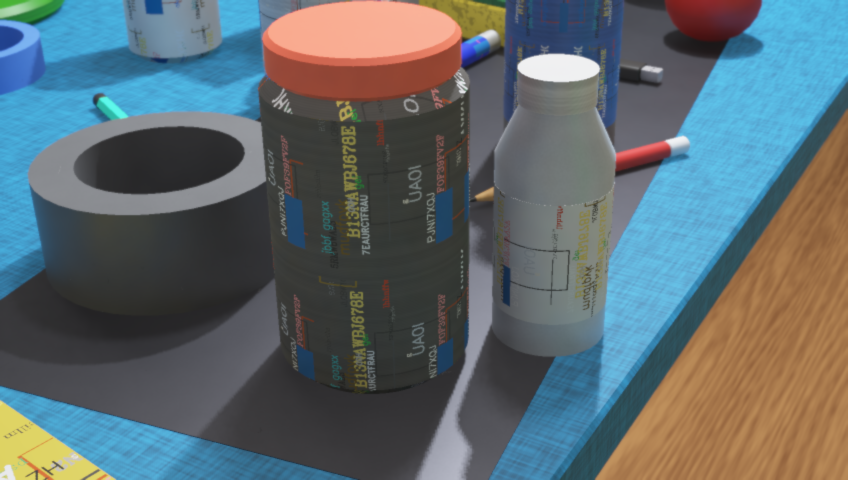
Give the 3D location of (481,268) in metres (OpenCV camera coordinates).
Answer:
(0.026, 0.013, 0.518)

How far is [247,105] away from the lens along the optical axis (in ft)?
2.314

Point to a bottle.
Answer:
[552, 211]

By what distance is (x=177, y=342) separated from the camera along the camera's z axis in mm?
467

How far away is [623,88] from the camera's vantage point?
2.364 feet

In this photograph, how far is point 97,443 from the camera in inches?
16.14

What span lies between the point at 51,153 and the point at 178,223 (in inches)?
3.65

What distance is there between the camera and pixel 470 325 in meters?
0.476

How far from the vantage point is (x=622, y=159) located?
60.5cm

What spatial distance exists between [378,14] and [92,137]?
190 mm

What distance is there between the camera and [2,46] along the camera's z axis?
2.584 feet

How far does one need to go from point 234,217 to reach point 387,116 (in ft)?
0.424

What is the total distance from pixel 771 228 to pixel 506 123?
150.8 cm

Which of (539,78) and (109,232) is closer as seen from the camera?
(539,78)

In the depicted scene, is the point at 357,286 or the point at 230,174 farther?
the point at 230,174

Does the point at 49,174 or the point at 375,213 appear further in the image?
the point at 49,174

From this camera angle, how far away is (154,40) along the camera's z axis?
765 mm

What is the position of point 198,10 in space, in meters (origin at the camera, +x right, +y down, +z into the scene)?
(-0.151, -0.154, 0.764)
